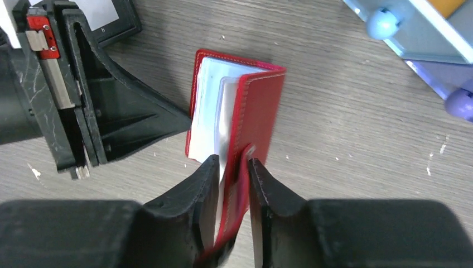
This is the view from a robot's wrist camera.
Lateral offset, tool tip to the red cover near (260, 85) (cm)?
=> right: 1.7 cm
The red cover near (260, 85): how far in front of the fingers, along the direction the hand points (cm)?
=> 3.5 cm
